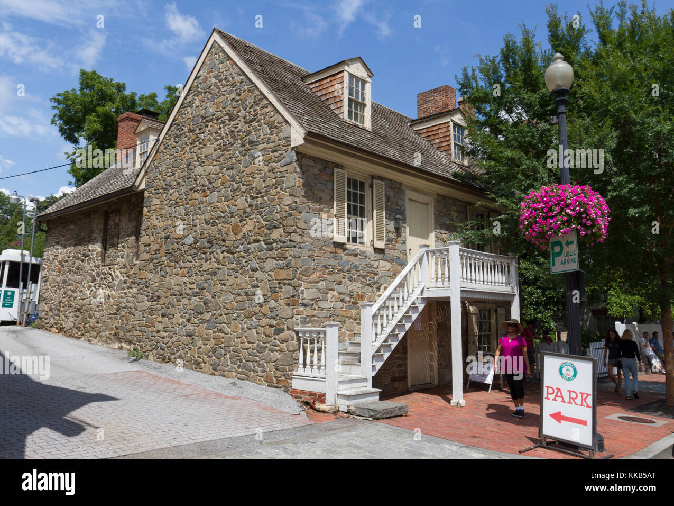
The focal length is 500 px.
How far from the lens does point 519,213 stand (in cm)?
1155

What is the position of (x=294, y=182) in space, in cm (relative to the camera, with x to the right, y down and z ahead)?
(-86, -143, 1015)

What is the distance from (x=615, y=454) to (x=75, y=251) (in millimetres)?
16977

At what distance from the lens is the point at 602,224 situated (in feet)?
24.3

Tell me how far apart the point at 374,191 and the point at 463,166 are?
215 inches

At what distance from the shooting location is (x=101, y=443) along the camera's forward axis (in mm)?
6195

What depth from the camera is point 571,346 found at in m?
6.83

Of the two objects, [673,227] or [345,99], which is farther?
[345,99]

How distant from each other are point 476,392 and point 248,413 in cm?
646

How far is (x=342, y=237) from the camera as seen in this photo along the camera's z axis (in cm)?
1078

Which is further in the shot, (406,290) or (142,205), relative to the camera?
(142,205)

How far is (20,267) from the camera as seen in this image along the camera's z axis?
2060 centimetres

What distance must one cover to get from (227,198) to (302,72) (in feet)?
16.6

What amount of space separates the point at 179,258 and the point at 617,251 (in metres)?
10.2

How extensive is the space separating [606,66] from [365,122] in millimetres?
5551

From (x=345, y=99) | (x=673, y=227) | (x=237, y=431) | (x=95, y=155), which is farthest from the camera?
(x=95, y=155)

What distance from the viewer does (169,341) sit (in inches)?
502

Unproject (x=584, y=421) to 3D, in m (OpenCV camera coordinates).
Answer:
(3.25, 2.20, 6.49)

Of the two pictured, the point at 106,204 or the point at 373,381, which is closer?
the point at 373,381

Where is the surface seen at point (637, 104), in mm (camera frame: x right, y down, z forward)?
(5827, -2877, 9603)

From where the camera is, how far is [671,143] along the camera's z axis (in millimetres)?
9359

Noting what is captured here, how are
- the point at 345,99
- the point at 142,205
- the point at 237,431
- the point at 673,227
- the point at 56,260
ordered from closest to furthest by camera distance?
the point at 237,431 < the point at 673,227 < the point at 345,99 < the point at 142,205 < the point at 56,260

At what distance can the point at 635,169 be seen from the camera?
991 centimetres
